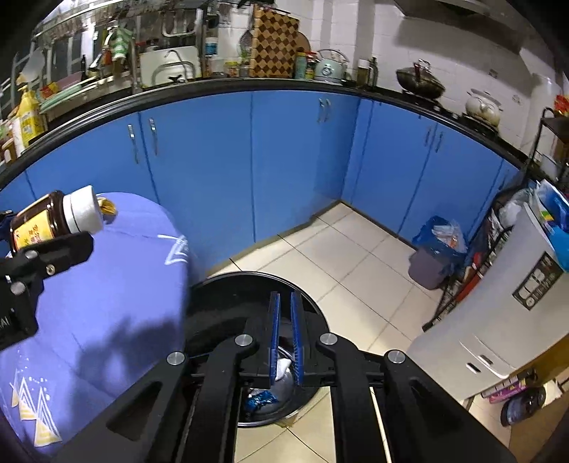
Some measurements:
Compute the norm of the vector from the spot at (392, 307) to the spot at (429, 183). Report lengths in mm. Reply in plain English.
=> They're about 652mm apart.
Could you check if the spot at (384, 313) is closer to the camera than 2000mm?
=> Yes
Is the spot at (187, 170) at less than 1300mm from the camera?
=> Yes
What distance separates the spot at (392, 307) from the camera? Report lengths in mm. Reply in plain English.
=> Its depth is about 879mm.
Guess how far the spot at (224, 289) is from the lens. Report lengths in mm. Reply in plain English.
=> Roughly 331mm.
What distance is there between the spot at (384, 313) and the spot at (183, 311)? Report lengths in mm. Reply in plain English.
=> Just about 889mm.
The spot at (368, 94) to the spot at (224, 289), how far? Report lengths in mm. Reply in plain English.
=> 1192mm
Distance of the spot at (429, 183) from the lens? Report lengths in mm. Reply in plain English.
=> The spot at (429, 183) sits about 922mm away.
